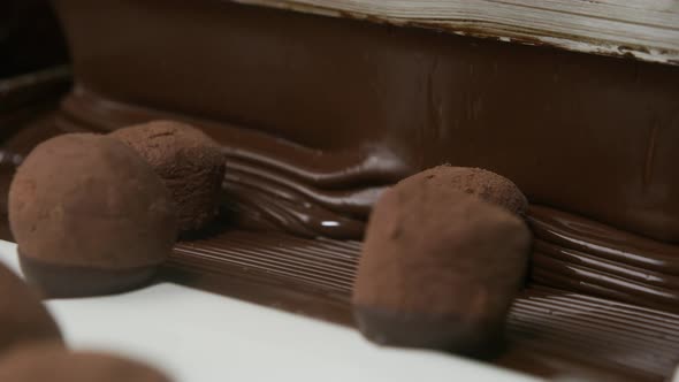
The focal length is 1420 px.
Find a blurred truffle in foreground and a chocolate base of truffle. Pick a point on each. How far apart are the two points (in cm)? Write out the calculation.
Blurred truffle in foreground: pixel (439, 270), depth ≈ 21.4 cm
Chocolate base of truffle: pixel (429, 331), depth ≈ 21.6 cm
Gap in the image plane ≈ 0.9 cm
Depth gap = 21.6 - 21.4 = 0.2 cm
Total distance = sqrt(gap in the image plane^2 + depth gap^2) = sqrt(0.9^2 + 0.2^2) = 0.9 cm
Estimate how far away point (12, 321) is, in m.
0.199
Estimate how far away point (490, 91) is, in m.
0.267
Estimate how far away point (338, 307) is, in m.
0.238
